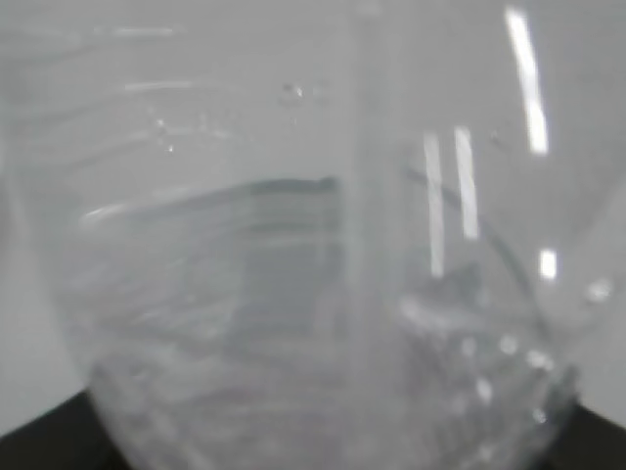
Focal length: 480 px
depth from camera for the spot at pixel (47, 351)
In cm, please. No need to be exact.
approximately 36 cm
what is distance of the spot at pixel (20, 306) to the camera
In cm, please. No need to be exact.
approximately 37 cm
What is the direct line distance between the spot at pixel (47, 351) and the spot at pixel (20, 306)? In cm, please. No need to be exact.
approximately 4 cm
